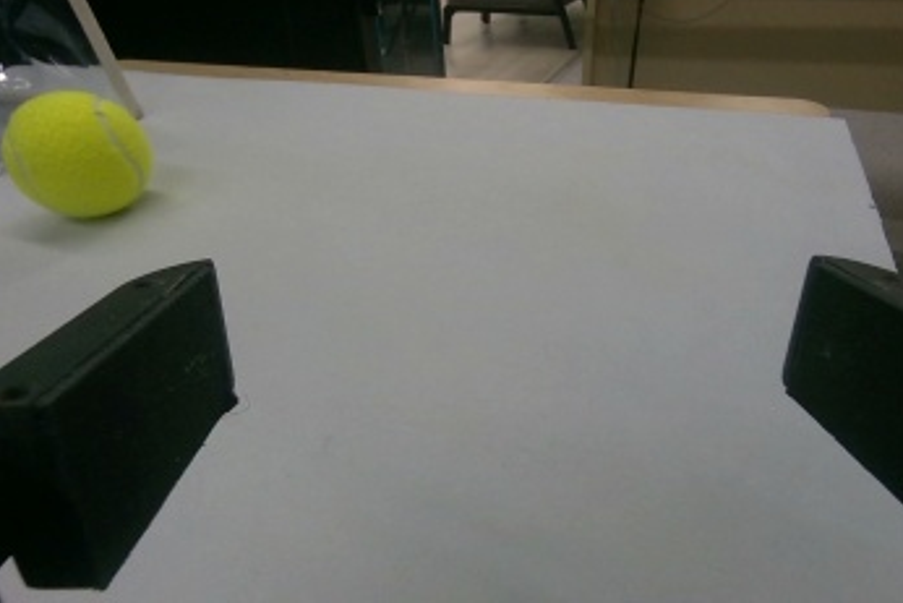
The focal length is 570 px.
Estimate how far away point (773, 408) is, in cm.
17.8
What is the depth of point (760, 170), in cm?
30.4
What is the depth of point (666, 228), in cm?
26.7
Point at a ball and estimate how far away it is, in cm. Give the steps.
Pixel: (76, 152)
Opposite edges: (55, 209), (101, 99)
Apparent span = √((101 - 55)² + (209 - 99)²) = 119 px
Physical span ≈ 6.2 cm
Depth = focal length × physical span / apparent span = 570 × 6.2 / 119 = 29.7 cm
